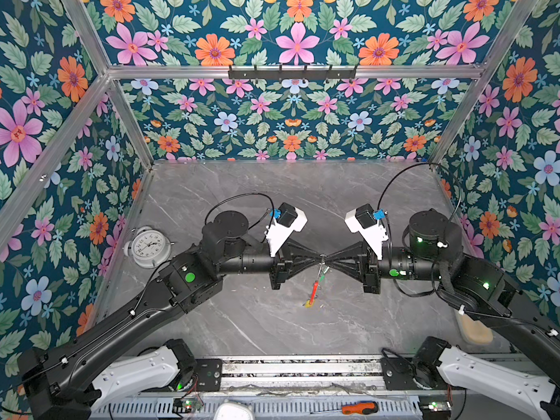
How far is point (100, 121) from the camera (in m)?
0.958
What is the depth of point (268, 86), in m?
1.011
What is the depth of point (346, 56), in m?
0.933
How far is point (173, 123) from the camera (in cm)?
112.3
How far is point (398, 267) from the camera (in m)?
0.511
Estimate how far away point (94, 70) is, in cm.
92.2
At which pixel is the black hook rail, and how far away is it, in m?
(331, 73), 0.933 m
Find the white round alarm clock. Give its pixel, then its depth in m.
(148, 247), 0.940 m
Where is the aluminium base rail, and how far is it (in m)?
(267, 374), 0.766 m
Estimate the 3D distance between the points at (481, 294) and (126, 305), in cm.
52.1
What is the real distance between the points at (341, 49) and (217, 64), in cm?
38.8
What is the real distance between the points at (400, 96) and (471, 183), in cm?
39.1
